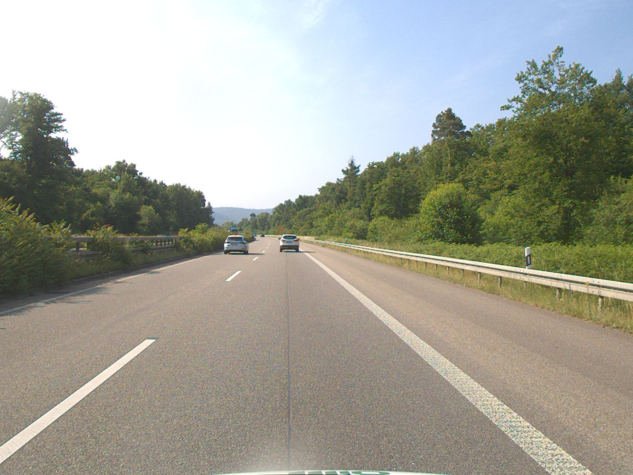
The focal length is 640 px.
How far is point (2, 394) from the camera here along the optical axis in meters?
6.08

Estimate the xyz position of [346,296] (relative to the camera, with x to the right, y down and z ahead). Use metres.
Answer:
(0.78, 1.45, 16.57)

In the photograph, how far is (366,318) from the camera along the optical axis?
12228mm

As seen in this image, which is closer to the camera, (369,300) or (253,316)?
(253,316)

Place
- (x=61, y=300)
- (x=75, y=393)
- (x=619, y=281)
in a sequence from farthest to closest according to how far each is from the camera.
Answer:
(x=61, y=300), (x=619, y=281), (x=75, y=393)

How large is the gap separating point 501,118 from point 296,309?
35245mm

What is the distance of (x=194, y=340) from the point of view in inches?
371

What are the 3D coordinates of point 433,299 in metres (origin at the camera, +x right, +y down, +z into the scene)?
(2.92, 1.48, 16.05)

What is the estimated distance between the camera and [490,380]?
707cm

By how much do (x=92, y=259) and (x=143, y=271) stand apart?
279 centimetres

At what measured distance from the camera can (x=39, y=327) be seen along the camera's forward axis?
10.4 m

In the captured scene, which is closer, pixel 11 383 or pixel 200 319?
pixel 11 383

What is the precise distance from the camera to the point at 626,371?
763 cm

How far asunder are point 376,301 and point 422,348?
6432 millimetres

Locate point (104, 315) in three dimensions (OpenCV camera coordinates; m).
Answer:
(-4.06, 1.41, 12.13)

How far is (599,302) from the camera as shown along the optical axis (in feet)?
42.1

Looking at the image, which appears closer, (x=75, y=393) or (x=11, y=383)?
(x=75, y=393)

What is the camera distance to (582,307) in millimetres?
13100

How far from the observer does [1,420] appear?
207 inches

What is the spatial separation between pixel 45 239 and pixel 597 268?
15.1 meters

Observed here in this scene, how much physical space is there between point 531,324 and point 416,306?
3214mm

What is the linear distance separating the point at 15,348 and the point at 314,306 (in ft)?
22.1

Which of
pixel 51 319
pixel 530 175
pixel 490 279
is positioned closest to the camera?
pixel 51 319
